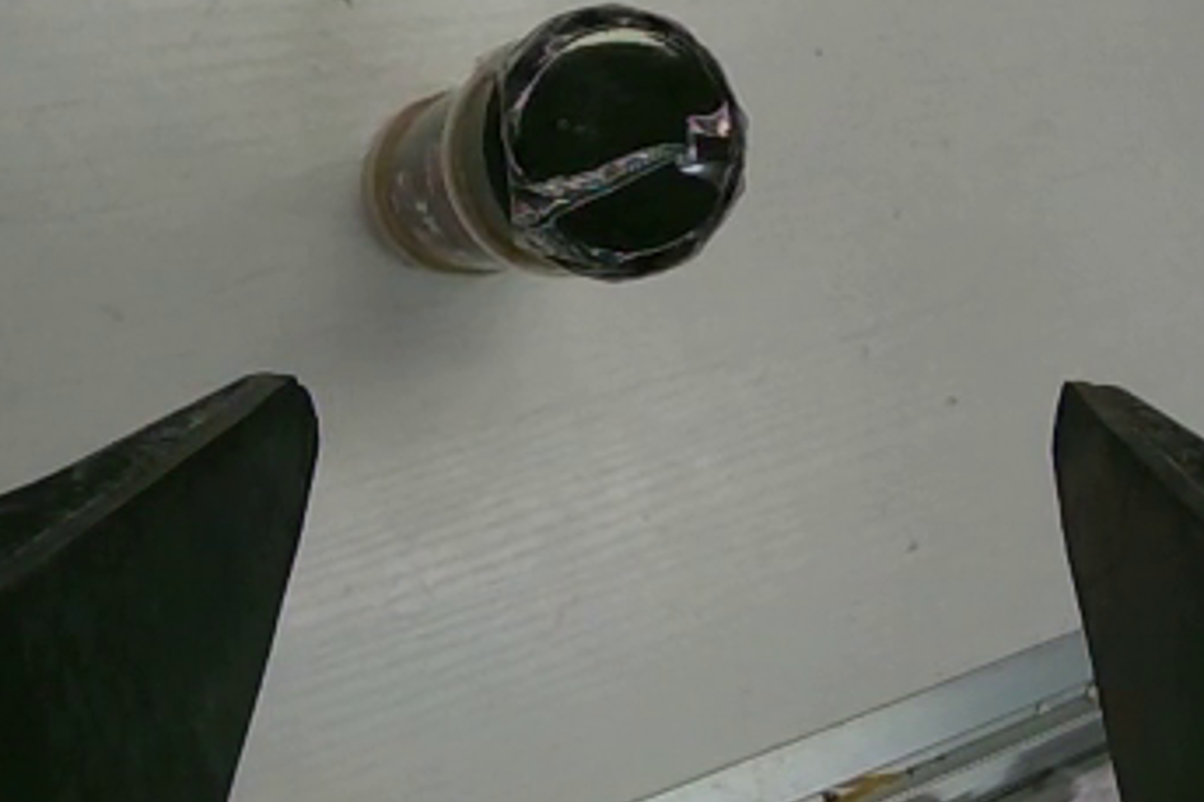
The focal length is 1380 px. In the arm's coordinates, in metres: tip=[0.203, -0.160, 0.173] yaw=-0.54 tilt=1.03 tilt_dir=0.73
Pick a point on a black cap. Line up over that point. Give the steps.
Black cap: pixel (617, 120)
Going straight down, the gripper lands at: (379, 381)
Gap right in the picture ≈ 0.012 m
Gap up in the picture ≈ 0.041 m
Picture right, in the arm's axes = (cos(yaw), sin(yaw)) = (cos(-0.54), sin(-0.54)) = (0.858, -0.514)
Picture up, in the arm's axes = (-sin(yaw), cos(yaw)) = (0.514, 0.858)
Move = gap right × picture right + gap up × picture up = 0.012 × (0.858, -0.514) + 0.041 × (0.514, 0.858) = (0.031, 0.029) m
New position = tip + move = (0.203, -0.160) + (0.031, 0.029) = (0.234, -0.131) m
Length of the move = √(0.031² + 0.029²) = 0.042 m
Lined up already (within 0.02 m)? 0.042 ≥ 0.02, so no
